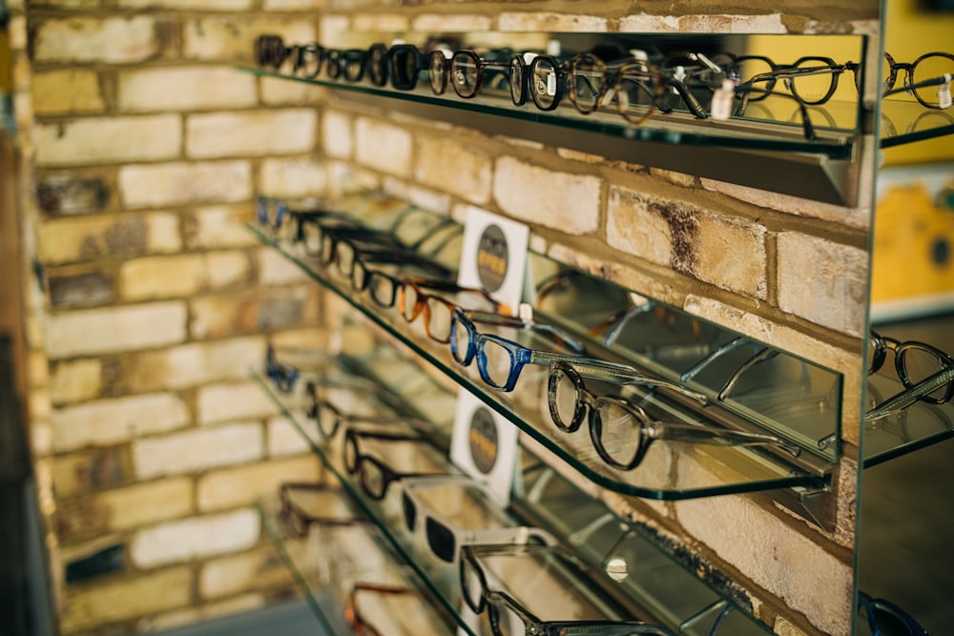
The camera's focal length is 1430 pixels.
Input: Please tell me how long the blue eyeglass frame @ (513, 347) is. Answer in a sentence.
Output: Physically, the blue eyeglass frame @ (513, 347) is about 141mm in length.
Input: Give an estimate of the overall length of the eyeglasses @ (631, 422). Answer in a sentence.
Output: The estimate for the length of the eyeglasses @ (631, 422) is 168mm.
Input: Camera distance of the blue eyeglass frame @ (513, 347)? Answer in a sentence.
Output: The camera is separated from the blue eyeglass frame @ (513, 347) by 1033mm.
Input: camera to the eyeglasses @ (631, 422) distance pls
Answer in a sentence.
Output: The eyeglasses @ (631, 422) lies at roughly 937mm from the camera.
